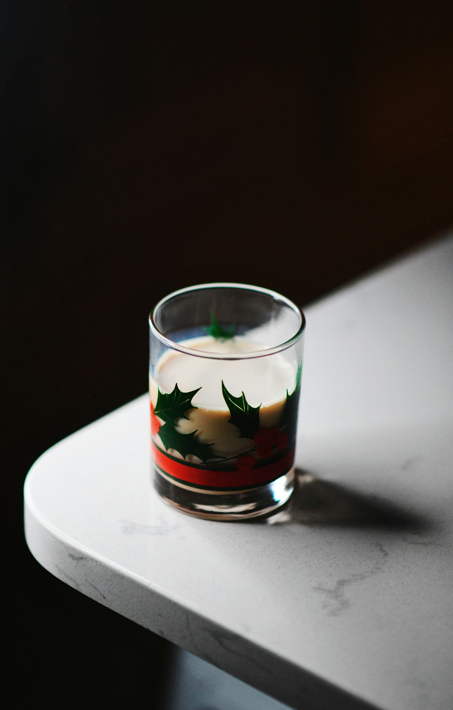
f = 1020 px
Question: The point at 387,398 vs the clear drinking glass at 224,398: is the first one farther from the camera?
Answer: yes

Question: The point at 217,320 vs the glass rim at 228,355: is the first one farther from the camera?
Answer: yes

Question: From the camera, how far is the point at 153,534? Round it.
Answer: 50 centimeters

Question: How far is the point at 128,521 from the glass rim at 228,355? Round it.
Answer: 10 centimeters

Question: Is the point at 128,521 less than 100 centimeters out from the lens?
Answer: yes

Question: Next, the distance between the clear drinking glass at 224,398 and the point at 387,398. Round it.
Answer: 16 centimeters

